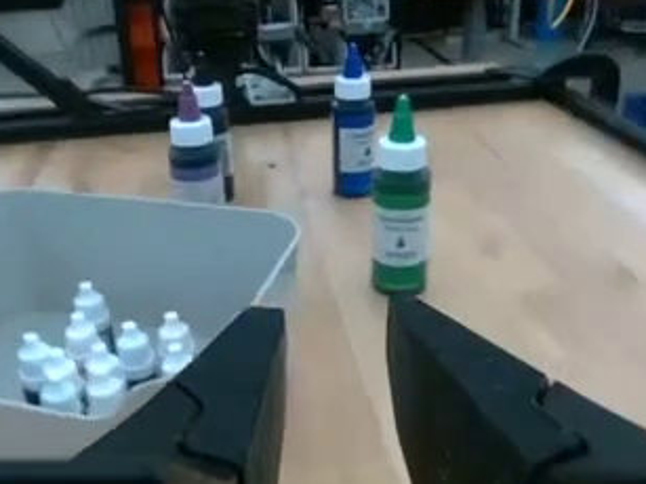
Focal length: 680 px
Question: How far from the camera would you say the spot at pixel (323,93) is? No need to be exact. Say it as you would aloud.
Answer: seven hundred seventy-four millimetres

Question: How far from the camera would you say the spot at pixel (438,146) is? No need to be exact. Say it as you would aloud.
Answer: six hundred fifty-three millimetres

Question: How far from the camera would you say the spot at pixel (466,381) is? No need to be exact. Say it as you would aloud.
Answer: seventy-seven millimetres

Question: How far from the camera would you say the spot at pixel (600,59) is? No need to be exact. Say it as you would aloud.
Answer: seven hundred ninety-two millimetres

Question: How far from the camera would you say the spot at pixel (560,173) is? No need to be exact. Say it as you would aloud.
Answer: five hundred seventy-nine millimetres

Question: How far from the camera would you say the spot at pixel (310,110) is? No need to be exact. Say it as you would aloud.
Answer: seven hundred forty-eight millimetres

